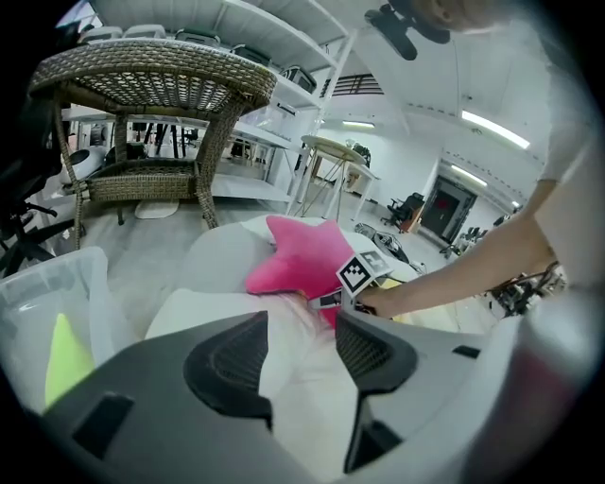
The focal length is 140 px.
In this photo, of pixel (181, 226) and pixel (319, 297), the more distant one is pixel (181, 226).
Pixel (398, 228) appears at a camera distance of 3.1m.
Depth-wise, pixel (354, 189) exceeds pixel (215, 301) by 4.2m.
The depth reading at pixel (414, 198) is 3.0m.
